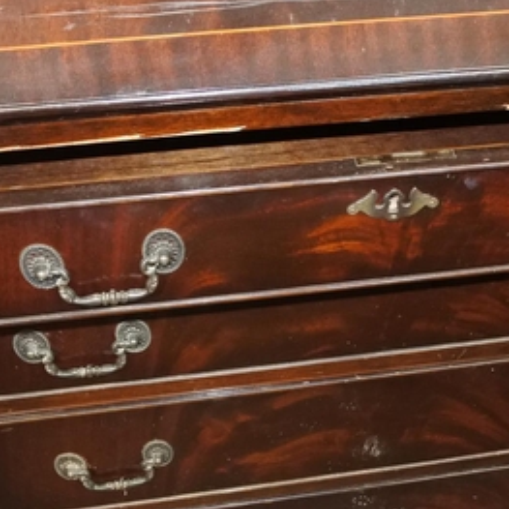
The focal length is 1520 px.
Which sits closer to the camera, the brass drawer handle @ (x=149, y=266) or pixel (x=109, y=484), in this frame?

brass drawer handle @ (x=149, y=266)

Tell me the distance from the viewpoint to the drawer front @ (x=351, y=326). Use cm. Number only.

133.1

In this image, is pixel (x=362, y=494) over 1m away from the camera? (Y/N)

Y

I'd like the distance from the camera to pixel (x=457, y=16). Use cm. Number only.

119.9

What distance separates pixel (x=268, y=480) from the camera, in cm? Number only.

146.9

